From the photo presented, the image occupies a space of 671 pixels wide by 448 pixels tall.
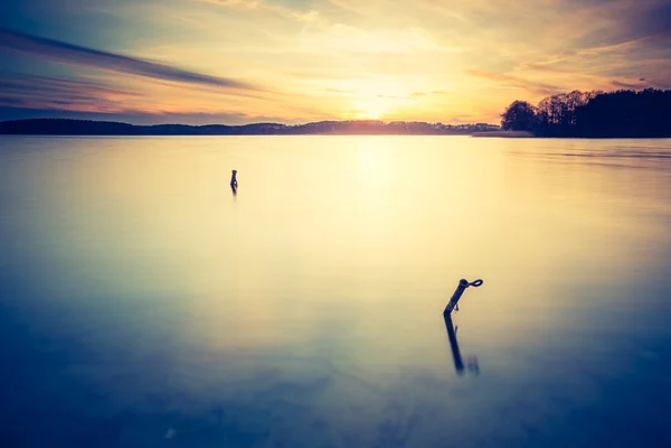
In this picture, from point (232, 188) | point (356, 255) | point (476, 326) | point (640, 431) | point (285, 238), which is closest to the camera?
point (640, 431)

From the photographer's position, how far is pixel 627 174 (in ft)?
166

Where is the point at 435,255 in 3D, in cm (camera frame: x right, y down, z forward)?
(427, 136, 1898)

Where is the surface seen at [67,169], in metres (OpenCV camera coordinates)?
(-35.52, -7.19, 58.97)

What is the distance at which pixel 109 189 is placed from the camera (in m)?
41.4

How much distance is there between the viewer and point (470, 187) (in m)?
45.3

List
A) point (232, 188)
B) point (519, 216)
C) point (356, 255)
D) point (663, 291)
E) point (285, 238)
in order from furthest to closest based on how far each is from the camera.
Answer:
point (232, 188) → point (519, 216) → point (285, 238) → point (356, 255) → point (663, 291)

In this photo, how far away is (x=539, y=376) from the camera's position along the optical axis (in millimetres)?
8992

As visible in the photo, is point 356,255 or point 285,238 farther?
point 285,238

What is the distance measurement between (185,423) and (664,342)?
1067 cm

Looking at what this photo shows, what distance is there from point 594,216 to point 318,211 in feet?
59.3

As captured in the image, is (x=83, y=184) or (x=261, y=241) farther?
(x=83, y=184)

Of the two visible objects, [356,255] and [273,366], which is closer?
[273,366]

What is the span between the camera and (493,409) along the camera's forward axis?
796cm

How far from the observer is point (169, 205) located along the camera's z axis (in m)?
33.3

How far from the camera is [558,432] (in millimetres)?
7340

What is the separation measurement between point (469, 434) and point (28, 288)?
1410 cm

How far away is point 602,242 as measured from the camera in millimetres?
20984

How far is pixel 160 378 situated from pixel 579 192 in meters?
39.9

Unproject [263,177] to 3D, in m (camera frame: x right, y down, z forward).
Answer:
(-8.96, -5.76, 55.22)

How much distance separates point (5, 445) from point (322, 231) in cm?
1887

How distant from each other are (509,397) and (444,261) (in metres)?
10.0

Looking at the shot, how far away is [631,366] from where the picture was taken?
9.34 meters
